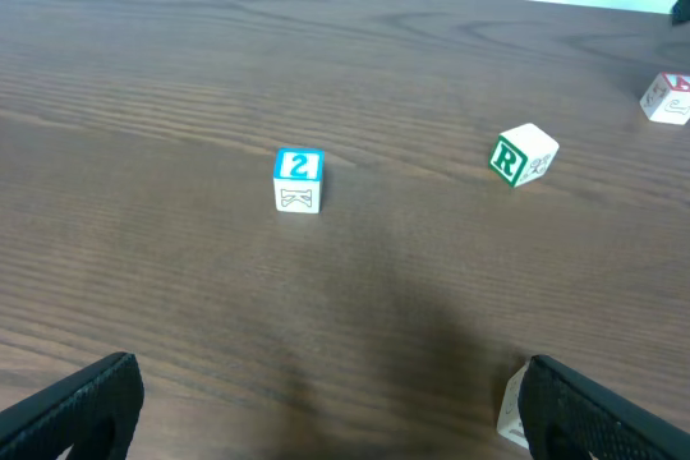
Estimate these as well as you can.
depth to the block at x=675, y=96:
33.7 cm
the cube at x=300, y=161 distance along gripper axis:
18.6 cm
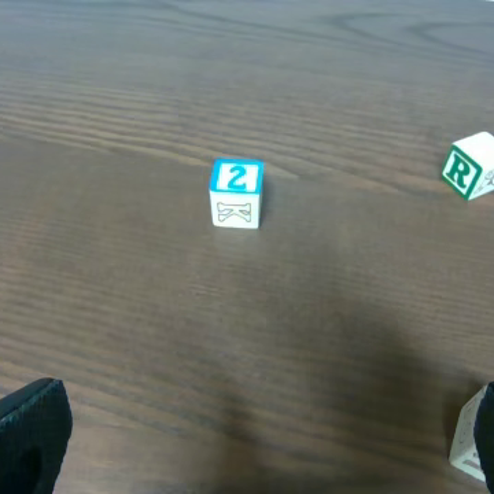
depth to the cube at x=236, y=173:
26.4 cm
